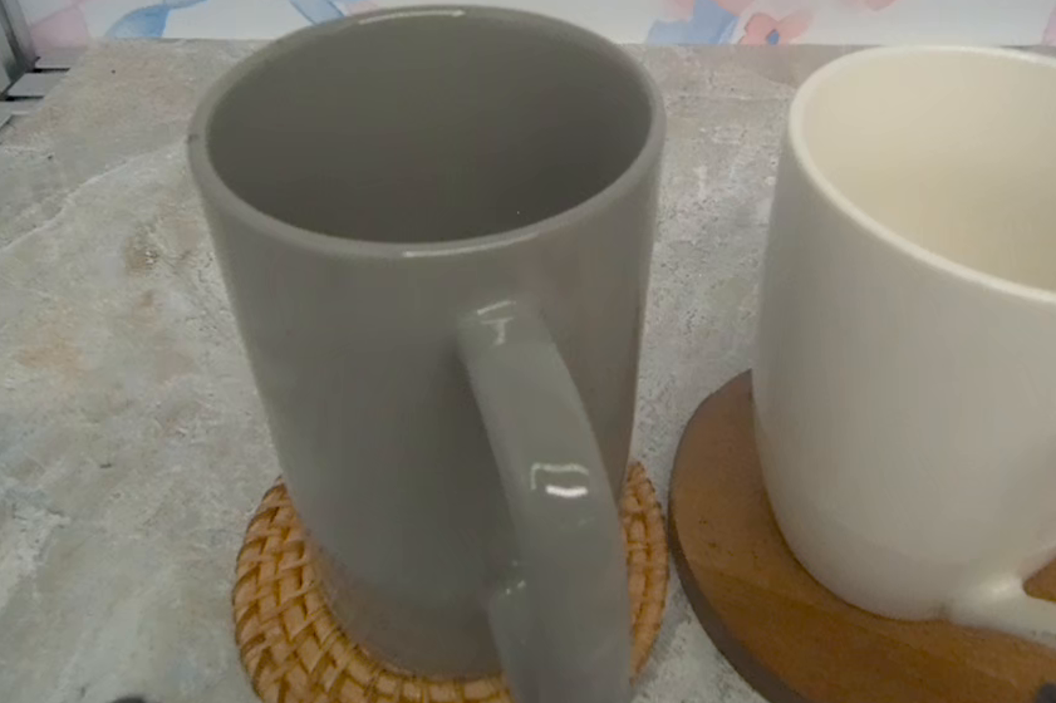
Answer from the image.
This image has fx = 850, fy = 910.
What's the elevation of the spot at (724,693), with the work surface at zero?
0.0 cm.

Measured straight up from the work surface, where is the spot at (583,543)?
9.7 cm.

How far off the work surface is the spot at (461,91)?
10.4 cm.

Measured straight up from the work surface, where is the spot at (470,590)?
4.9 cm.

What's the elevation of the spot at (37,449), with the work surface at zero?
0.0 cm.

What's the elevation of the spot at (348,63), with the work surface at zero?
11.2 cm.

